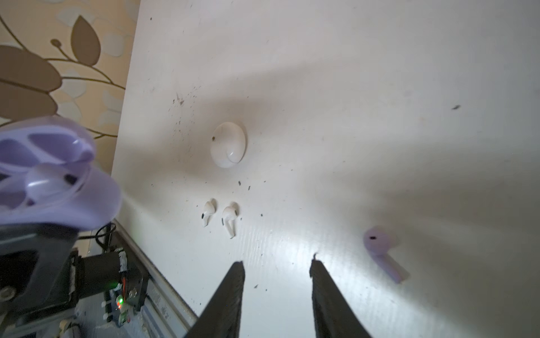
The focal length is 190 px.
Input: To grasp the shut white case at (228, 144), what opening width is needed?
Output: The breadth of the shut white case at (228, 144) is about 0.043 m.
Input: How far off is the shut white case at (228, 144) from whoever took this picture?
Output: In camera coordinates, the shut white case at (228, 144) has a depth of 0.205 m.
